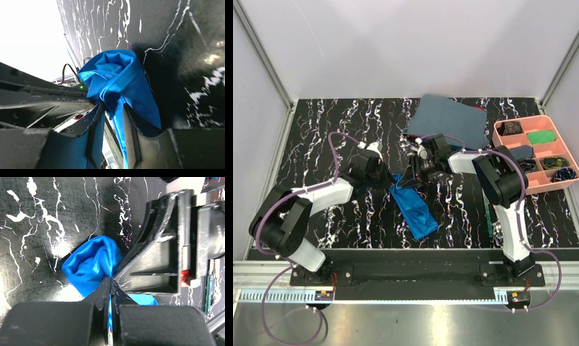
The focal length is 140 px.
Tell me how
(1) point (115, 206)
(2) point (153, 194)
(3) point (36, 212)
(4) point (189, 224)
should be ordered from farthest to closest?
(2) point (153, 194) > (1) point (115, 206) > (3) point (36, 212) > (4) point (189, 224)

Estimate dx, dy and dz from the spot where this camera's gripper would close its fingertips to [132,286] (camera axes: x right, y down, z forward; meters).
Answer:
(0.023, 0.006, 0.003)

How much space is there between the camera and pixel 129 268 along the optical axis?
14.6 centimetres

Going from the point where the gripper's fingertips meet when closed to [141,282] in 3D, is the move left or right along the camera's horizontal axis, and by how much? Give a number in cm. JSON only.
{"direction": "right", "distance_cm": 3.4}

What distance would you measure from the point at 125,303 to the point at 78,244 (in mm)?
119

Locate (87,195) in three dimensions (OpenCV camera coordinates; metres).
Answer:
(-0.031, -0.085, 0.171)

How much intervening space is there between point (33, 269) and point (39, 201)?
75 mm

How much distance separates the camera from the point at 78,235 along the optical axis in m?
0.173

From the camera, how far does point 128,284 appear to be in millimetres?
151

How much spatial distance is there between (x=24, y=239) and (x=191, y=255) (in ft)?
0.570

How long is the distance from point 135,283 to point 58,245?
101 mm

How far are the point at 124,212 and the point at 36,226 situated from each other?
11.8 cm

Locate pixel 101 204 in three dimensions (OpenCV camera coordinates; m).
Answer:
(-0.015, -0.078, 0.183)

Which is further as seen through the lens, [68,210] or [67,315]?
[68,210]

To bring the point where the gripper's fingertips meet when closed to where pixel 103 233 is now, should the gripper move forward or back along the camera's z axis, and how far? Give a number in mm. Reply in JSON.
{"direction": "forward", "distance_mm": 41}

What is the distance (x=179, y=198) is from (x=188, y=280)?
0.081 meters

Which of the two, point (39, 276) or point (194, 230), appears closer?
point (194, 230)

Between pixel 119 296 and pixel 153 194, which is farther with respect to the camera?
pixel 153 194

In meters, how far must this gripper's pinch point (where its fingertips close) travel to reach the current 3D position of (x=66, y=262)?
0.060

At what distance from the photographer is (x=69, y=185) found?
0.521 feet

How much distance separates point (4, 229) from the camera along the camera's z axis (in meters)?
0.135

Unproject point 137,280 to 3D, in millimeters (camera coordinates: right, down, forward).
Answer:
(27, 19, 150)

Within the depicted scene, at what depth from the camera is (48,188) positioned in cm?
14.8

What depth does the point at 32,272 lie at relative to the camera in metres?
0.153

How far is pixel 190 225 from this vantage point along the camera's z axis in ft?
0.421

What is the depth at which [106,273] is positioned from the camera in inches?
5.80

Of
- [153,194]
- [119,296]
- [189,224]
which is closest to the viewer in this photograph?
[119,296]
